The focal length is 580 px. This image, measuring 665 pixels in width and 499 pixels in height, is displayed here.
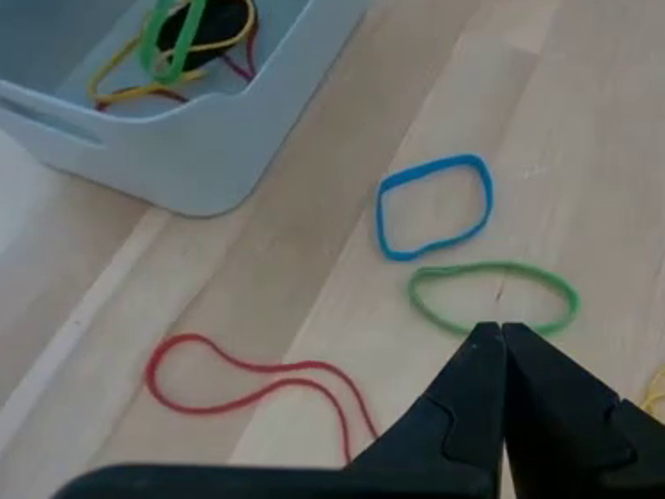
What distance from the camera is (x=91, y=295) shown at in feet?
0.891

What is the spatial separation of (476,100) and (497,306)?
4.64 inches

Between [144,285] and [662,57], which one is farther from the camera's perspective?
[662,57]

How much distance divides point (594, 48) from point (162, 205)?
247 millimetres

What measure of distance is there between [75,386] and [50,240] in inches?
2.87

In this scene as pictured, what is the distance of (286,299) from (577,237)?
0.137 m

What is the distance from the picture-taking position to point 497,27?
1.058ft

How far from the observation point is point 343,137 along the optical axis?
11.69 inches

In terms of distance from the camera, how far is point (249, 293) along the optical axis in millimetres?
263

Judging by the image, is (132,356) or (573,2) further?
(573,2)

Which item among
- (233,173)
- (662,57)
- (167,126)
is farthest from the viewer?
(662,57)

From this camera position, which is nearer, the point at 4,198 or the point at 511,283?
the point at 511,283

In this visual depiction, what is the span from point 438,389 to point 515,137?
238mm

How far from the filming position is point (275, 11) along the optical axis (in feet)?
1.117

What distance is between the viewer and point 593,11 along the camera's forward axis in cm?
32.1

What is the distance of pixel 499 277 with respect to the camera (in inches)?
9.91

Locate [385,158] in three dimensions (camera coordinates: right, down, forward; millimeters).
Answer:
(28, -45, 288)

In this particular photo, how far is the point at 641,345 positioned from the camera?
22.9cm

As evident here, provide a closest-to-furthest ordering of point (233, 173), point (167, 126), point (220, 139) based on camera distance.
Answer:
point (167, 126)
point (220, 139)
point (233, 173)

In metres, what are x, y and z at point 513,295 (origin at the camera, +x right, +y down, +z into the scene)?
(0.081, 0.021, 0.247)

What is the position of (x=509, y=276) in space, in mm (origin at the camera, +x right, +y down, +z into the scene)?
(81, 12, 251)

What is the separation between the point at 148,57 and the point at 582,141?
0.735 ft

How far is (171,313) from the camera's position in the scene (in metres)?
0.263
